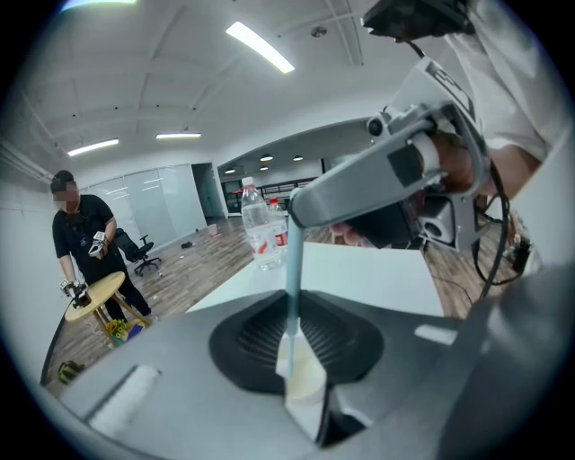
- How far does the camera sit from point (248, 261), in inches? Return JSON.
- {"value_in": 79.6}
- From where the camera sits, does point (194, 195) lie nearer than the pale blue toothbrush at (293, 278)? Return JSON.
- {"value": false}
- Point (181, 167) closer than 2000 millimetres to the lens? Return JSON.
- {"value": false}
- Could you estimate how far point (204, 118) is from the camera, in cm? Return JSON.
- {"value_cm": 327.0}
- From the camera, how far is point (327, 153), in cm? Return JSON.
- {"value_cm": 606.4}
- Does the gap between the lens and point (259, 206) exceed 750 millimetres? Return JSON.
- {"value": false}
